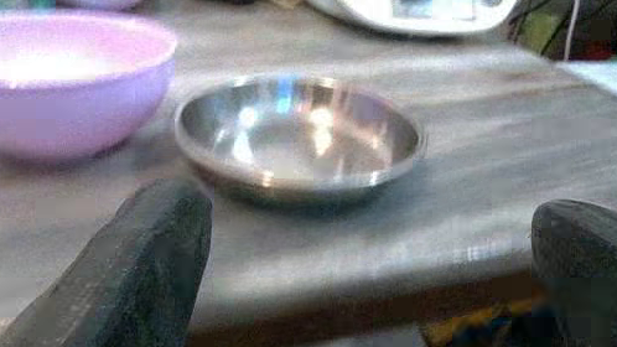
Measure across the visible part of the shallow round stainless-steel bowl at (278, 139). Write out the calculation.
True size ≈ 15.2 cm
Edges: (177, 139), (424, 139)
Apparent size = 424 − 177 = 247 px
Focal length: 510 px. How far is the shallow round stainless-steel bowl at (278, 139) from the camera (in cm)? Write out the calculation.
Distance from the camera = focal length × true size / apparent size = 510 × 15.2 / 247 = 31.4 cm
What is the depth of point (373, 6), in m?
0.611
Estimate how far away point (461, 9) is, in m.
0.648
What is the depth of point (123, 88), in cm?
26.7
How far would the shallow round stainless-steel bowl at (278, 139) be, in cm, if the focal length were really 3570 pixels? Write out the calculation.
Distance from the camera = focal length × true size / apparent size = 3570 × 15.2 / 247 = 219.7 cm
